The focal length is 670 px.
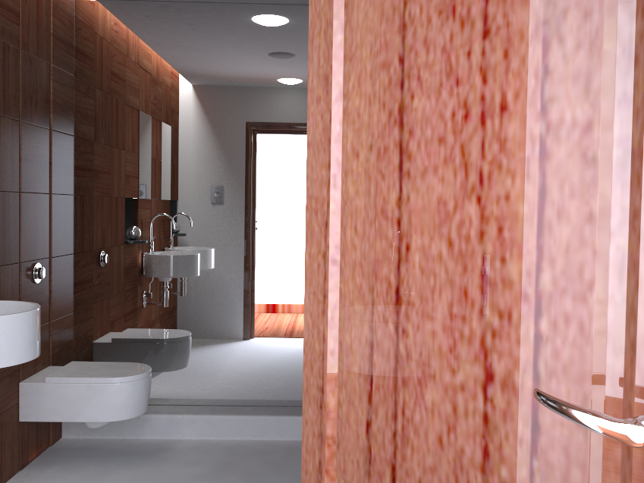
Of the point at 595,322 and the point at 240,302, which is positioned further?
the point at 240,302

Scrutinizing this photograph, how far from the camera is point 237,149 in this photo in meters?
3.66

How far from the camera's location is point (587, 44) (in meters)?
0.50

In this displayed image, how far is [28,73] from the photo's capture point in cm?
312

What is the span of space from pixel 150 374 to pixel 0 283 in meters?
0.79

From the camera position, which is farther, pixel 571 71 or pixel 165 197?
pixel 165 197

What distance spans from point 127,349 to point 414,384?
324 centimetres

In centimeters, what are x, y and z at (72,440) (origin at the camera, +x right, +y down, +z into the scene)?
(-129, 103, 354)

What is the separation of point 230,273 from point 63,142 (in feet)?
3.59

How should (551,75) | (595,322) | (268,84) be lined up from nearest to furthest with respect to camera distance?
(595,322) → (551,75) → (268,84)

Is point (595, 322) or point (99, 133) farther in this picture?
point (99, 133)

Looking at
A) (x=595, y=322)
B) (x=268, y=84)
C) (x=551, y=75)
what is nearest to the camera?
(x=595, y=322)

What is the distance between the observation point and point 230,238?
3684 millimetres

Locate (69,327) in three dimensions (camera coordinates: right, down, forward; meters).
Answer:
(-1.35, 0.46, 3.65)

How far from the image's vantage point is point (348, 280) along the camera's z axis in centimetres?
87

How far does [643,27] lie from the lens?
0.45 metres

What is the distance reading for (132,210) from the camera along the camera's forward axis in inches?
145

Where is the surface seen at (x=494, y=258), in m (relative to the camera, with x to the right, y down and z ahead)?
(0.16, 0.02, 0.60)

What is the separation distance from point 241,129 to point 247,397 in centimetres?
147

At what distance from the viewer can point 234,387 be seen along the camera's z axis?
372 centimetres

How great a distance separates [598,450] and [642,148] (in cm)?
22

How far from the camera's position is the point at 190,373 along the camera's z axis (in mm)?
3722

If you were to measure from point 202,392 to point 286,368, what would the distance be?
1.57 feet
